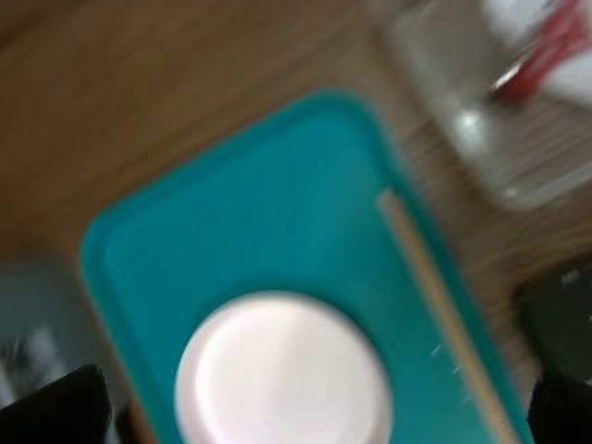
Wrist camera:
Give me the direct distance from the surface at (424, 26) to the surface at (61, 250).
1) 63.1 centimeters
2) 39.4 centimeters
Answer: 2)
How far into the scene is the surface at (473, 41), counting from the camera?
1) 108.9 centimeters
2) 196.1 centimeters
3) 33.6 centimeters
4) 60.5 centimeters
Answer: 3)
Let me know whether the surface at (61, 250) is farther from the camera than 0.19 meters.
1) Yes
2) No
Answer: 1)
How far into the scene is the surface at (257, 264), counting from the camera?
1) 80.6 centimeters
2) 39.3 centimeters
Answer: 2)
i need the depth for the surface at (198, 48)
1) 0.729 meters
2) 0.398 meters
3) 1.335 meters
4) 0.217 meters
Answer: 2)
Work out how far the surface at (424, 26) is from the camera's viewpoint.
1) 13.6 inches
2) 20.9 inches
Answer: 1)
